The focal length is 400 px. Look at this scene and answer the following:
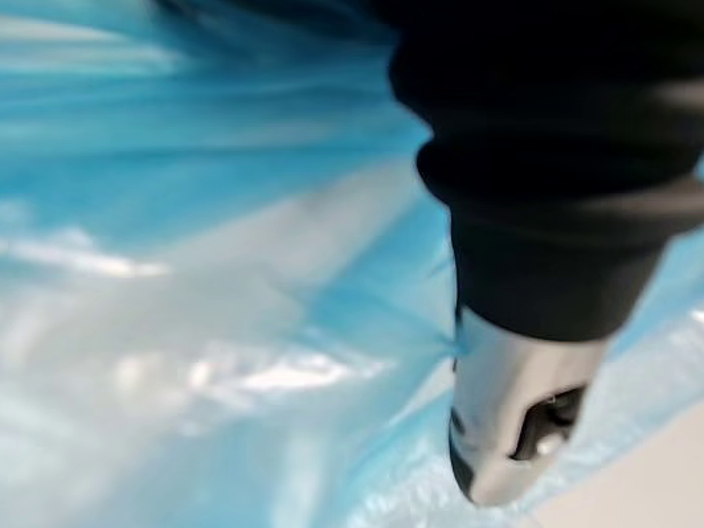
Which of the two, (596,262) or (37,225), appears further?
(37,225)

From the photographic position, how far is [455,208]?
80 mm

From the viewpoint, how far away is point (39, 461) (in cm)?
11.4

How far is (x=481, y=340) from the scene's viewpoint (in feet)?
0.305

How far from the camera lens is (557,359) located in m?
0.088

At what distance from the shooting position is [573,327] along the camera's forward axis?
0.083 m

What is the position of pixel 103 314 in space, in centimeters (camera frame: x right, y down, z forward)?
(-7.3, 1.5, 11.9)

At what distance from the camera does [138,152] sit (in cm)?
11.1

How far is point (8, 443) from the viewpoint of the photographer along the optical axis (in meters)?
0.111

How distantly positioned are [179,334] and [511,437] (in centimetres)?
10.1

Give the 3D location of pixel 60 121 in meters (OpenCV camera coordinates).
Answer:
(-0.073, -0.036, 0.101)

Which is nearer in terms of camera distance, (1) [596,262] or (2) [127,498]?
(1) [596,262]

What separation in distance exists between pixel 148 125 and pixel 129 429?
9.0 cm

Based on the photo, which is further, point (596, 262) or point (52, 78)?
point (52, 78)

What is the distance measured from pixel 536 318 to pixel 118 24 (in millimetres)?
118

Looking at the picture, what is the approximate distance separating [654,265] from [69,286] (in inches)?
5.59

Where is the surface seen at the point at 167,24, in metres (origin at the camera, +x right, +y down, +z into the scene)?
(-0.045, -0.058, 0.099)

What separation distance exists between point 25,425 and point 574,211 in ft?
0.483

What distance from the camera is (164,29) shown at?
99 mm

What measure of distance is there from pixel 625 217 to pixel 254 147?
95 mm

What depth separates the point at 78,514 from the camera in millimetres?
116
